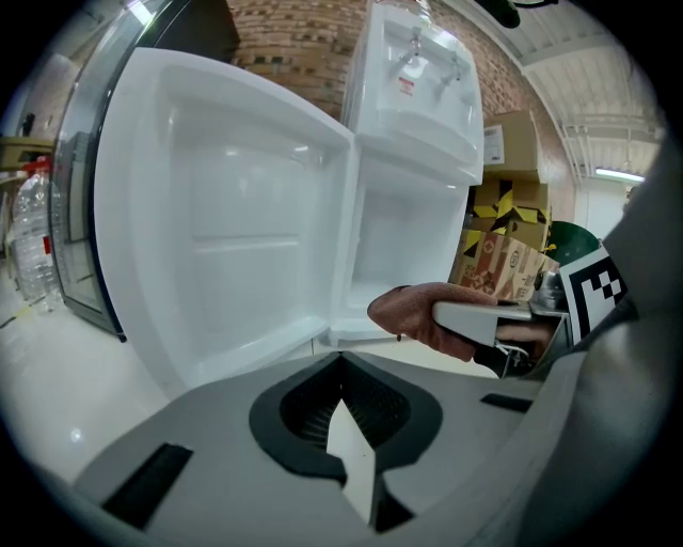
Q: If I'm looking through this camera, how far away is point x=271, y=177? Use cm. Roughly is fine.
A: Roughly 17 cm from the viewpoint.
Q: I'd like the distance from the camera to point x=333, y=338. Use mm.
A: Close to 313 mm.
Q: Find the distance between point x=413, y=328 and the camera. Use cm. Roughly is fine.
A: I'd say 18 cm.
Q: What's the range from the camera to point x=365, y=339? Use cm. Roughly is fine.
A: Around 33 cm.
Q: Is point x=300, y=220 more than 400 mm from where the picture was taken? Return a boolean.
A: false
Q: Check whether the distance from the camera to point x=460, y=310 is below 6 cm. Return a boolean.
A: false
